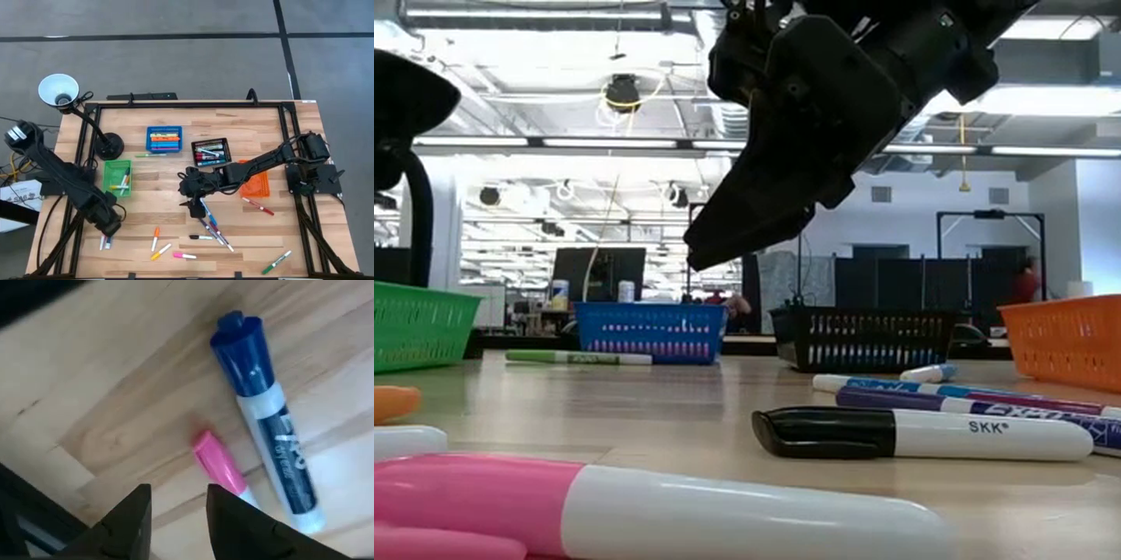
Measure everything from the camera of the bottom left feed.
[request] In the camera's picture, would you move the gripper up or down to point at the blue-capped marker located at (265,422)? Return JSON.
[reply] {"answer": "up"}
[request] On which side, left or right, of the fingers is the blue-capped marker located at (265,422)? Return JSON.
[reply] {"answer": "right"}
